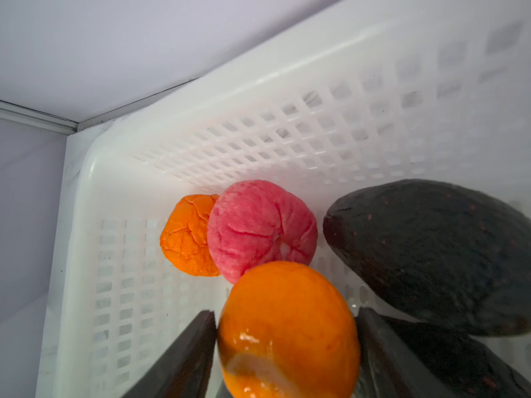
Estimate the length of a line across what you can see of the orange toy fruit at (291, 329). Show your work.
Real size ~ 5.1 cm
Edge pixels: (218, 329), (356, 329)
Size in the image = 356 - 218 = 138 px
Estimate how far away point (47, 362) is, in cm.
47.1
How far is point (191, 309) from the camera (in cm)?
19.9
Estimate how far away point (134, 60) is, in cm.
28.2
